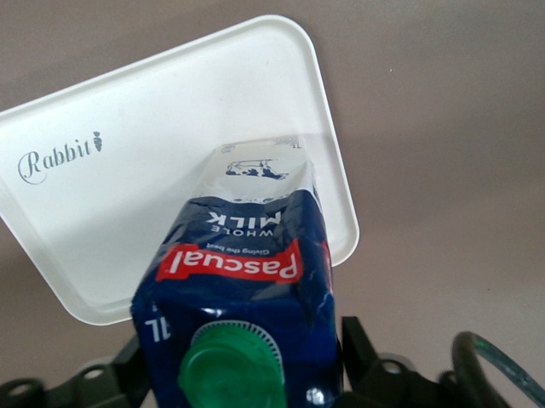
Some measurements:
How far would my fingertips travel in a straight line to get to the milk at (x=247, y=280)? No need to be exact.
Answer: My estimate: 6 centimetres.
